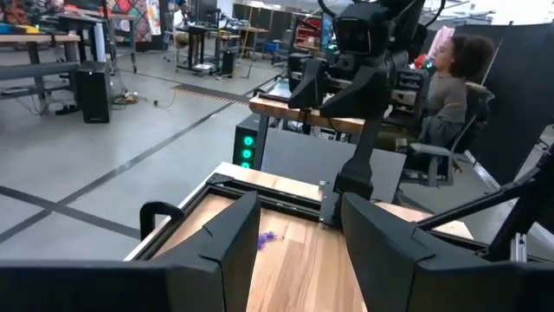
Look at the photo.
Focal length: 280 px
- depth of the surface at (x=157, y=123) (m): 3.37
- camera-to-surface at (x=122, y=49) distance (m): 5.36
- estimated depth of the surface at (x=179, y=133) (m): 3.22
